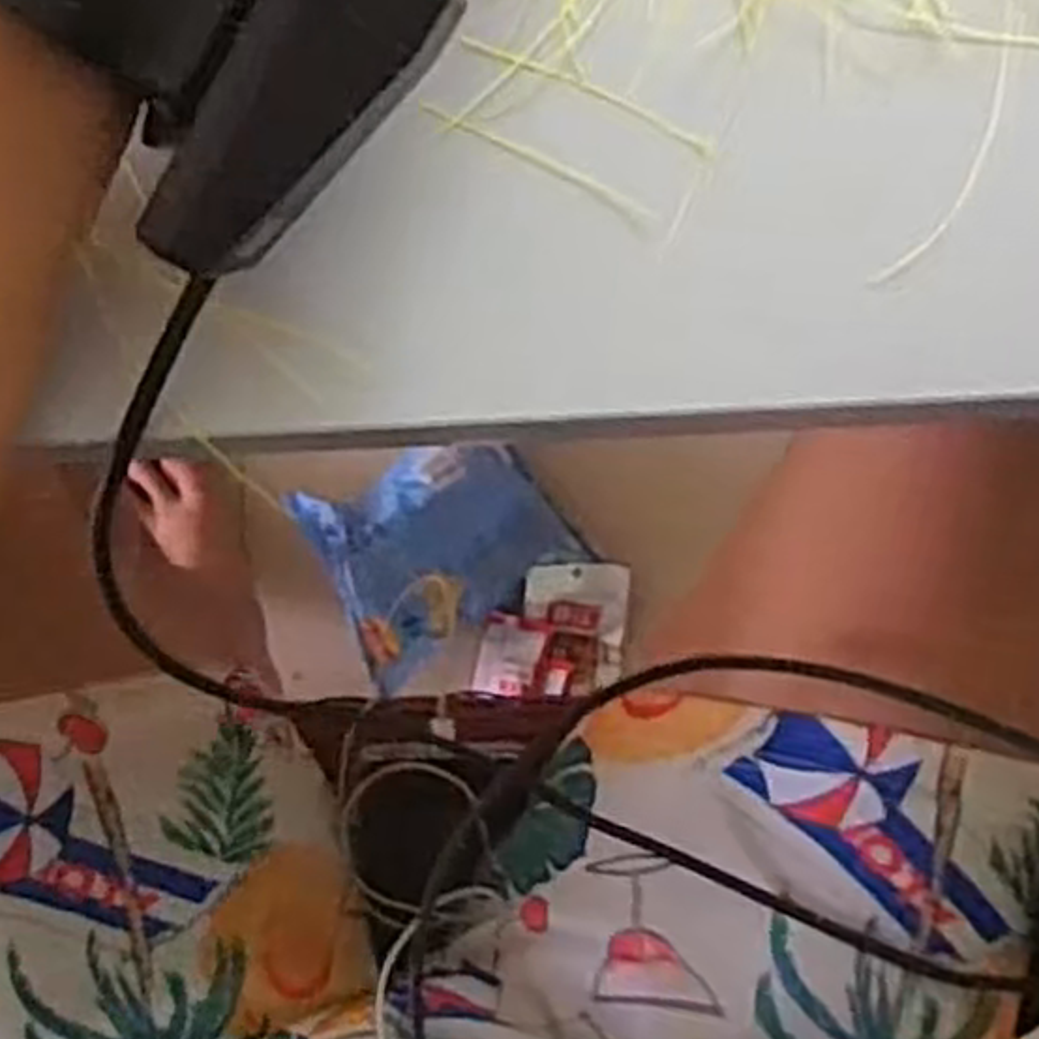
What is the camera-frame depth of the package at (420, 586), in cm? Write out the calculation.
Edges: (362, 664), (594, 552)
Physical size across the view ≈ 19.5 cm
Size in pixels = √((594 - 362)² + (664 - 552)²) = 258 px
Focal length ≈ 1330 px
Depth = focal length · physical size / size in pixels = 1330 · 19.5 / 258 = 100.5 cm
